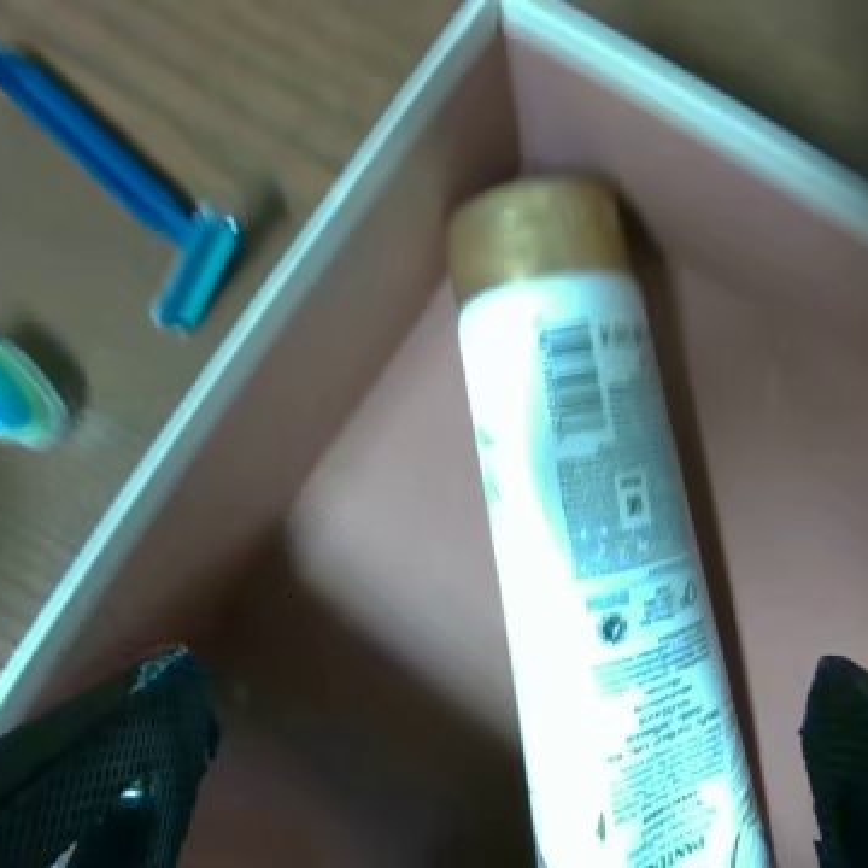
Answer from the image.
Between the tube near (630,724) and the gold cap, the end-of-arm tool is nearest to the tube.
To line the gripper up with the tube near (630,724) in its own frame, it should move 32 mm to the right and 71 mm down.
